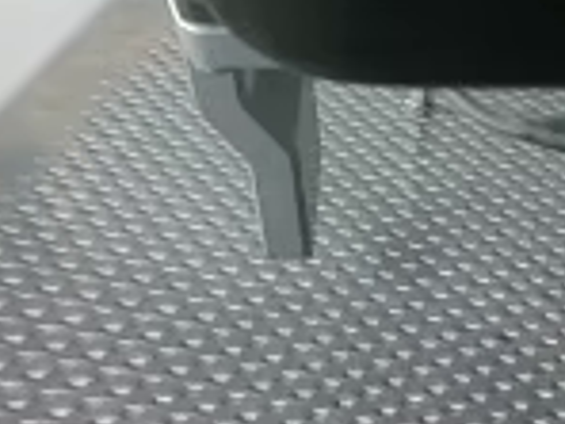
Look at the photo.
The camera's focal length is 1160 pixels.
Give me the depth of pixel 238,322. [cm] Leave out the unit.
58.5
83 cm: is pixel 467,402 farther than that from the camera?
no
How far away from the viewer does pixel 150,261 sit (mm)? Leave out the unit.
623
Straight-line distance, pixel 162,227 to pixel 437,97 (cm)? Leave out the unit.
23.3
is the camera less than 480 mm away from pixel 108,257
no
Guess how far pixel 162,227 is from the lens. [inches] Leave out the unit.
25.6
